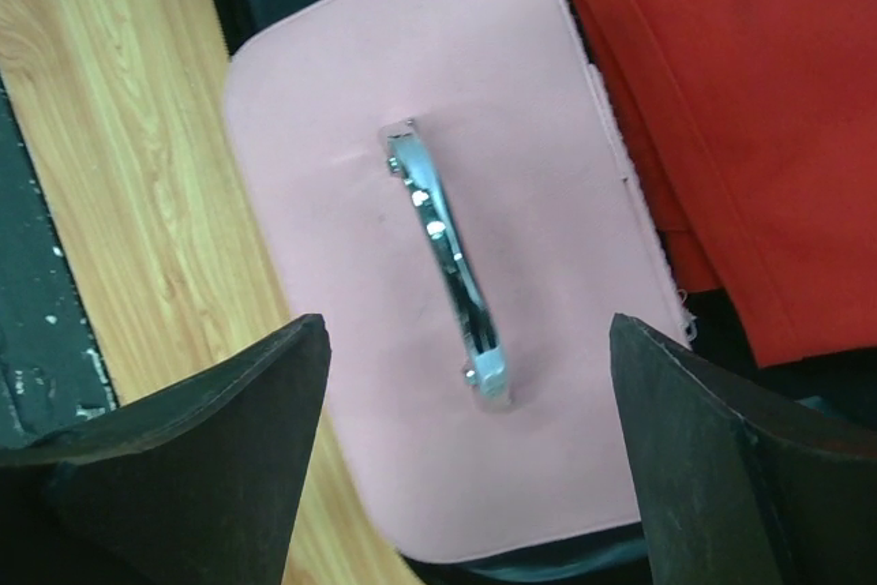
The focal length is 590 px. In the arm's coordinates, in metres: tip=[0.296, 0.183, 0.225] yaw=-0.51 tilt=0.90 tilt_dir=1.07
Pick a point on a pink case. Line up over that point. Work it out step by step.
Pink case: pixel (443, 209)
Going straight down, the gripper lands at: (453, 320)
Offset right in the picture ≈ -0.002 m
Offset up in the picture ≈ 0.034 m
Picture right, in the arm's axes = (cos(yaw), sin(yaw)) = (cos(-0.51), sin(-0.51)) = (0.873, -0.488)
Picture up, in the arm's axes = (-sin(yaw), cos(yaw)) = (0.488, 0.873)
Move = offset right · picture right + offset up · picture up = -0.002 · (0.873, -0.488) + 0.034 · (0.488, 0.873) = (0.015, 0.031) m
Target = tip + move = (0.296, 0.183) + (0.015, 0.031) = (0.311, 0.214) m
Distance to move = √(0.015² + 0.031²) = 0.034 m
Lined up before the move (within 0.02 m)? 0.034 ≥ 0.02, so no
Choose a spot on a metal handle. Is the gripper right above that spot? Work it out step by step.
Metal handle: pixel (443, 259)
Going straight down, the gripper lands at: (453, 320)
Offset right in the picture ≈ -0.001 m
Offset up in the picture ≈ 0.019 m
Picture right, in the arm's axes = (cos(yaw), sin(yaw)) = (cos(-0.51), sin(-0.51)) = (0.873, -0.488)
Picture up, in the arm's axes = (-sin(yaw), cos(yaw)) = (0.488, 0.873)
Move = offset right · picture right + offset up · picture up = -0.001 · (0.873, -0.488) + 0.019 · (0.488, 0.873) = (0.008, 0.017) m
Target = tip + move = (0.296, 0.183) + (0.008, 0.017) = (0.304, 0.200) m
Distance to move = √(0.008² + 0.017²) = 0.019 m
Lined up (within 0.02 m)? 0.019 < 0.02, so yes
